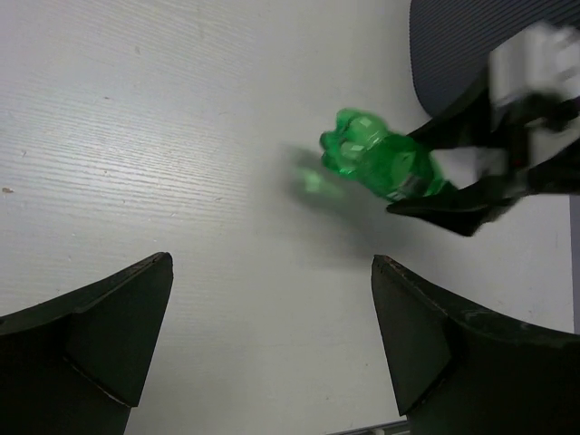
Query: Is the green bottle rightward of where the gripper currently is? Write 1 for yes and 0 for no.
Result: 1
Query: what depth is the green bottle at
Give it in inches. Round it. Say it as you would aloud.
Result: thirteen inches
